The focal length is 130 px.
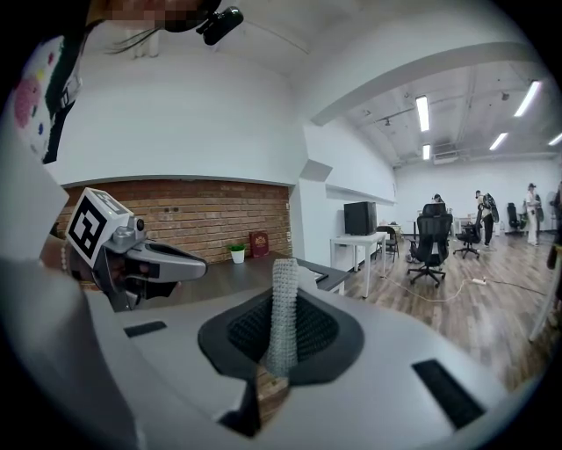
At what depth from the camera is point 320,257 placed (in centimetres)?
143.7

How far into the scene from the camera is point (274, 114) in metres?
1.21

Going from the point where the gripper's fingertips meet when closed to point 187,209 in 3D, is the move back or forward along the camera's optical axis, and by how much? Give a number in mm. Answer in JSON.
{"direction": "forward", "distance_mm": 794}

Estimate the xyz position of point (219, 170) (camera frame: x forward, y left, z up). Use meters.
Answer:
(0.923, 0.493, 0.395)

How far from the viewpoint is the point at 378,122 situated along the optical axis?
6.999ft

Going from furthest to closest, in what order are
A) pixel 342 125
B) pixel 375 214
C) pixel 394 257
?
pixel 394 257
pixel 342 125
pixel 375 214

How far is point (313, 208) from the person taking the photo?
1390 mm

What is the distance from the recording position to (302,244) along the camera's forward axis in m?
1.33

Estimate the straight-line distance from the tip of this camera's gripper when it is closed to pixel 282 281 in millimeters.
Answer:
19

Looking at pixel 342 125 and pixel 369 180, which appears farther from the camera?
pixel 369 180

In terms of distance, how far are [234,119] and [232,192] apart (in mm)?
668

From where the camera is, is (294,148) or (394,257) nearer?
(294,148)

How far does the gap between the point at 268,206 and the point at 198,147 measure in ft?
2.64

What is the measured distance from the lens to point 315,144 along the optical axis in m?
1.24

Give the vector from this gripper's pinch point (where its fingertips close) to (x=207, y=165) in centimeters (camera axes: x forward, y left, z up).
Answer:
(76.3, 56.5, 47.1)

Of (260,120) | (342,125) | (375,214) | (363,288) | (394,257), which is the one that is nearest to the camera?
(260,120)

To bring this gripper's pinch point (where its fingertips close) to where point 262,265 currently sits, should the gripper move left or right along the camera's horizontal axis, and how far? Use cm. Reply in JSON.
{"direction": "left", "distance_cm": 14.2}

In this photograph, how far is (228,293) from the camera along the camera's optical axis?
1.758 feet

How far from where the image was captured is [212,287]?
22.84 inches

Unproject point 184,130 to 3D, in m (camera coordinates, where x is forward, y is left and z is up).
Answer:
(0.749, 0.756, 0.693)

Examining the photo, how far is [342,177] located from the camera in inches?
73.94

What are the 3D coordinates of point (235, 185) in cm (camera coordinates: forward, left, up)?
(113.0, 43.5, 32.0)

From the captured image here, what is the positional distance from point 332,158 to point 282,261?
5.247 feet

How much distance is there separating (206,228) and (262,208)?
1.783 feet

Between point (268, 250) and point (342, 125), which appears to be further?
point (342, 125)

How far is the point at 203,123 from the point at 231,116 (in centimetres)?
26.4

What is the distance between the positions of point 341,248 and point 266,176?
160.8 cm
